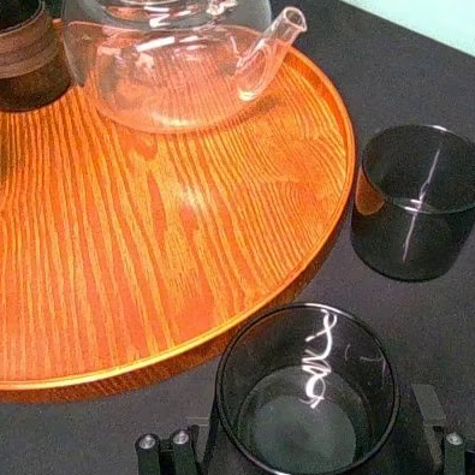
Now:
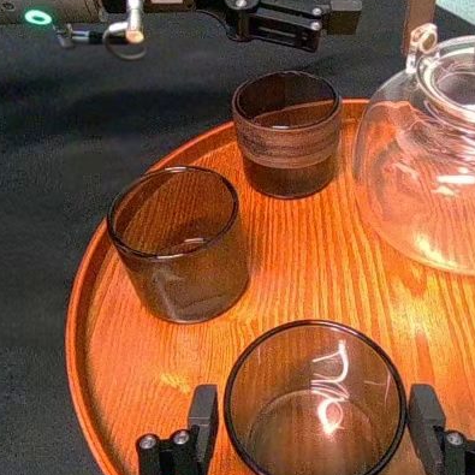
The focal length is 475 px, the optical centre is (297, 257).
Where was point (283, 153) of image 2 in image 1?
[0, 61]
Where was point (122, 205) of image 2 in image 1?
out of view
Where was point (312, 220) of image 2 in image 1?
[53, 123]
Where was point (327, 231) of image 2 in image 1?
[68, 128]
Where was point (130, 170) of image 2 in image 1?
out of view
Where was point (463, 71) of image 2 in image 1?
out of view
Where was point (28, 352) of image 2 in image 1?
out of view
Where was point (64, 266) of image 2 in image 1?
out of view
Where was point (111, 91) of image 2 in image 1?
out of view
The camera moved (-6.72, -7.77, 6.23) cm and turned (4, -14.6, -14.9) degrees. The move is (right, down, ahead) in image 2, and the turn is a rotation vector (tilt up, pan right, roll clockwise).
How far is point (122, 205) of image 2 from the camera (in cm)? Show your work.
Match in image 1: out of view, so can't triangulate
Estimated depth ≈ 24.6 cm
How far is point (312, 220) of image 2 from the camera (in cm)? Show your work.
Match in image 1: (53, 123)
Lens distortion: small
With the camera's turn undone = (53, 123) rotated by (-4, 14.6, 14.9) degrees = (226, 130)
Parallax in y = 130 − 220 = -90 px
Pixels from centre = 130 − 257 = -127 px
Depth = (focal length × move down − pixels from centre × move ahead) ÷ parallax = (475 × (-7.77) − (-127) × 6.23) ÷ (-90) = (-3690.75 − (-791.21)) ÷ (-90) = -2899.54 ÷ (-90) = 32.2 cm
